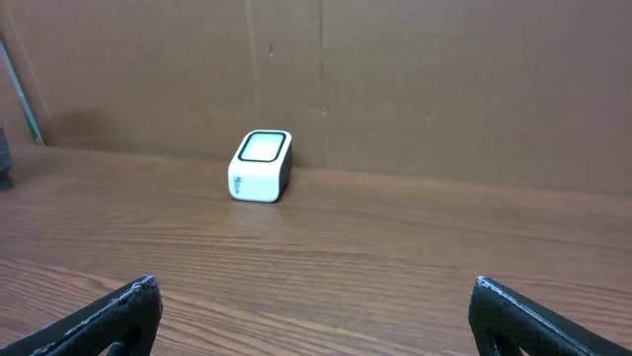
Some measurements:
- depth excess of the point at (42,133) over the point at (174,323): 56.8 centimetres
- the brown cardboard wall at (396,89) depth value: 56.7 centimetres
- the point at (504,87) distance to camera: 51.7 centimetres
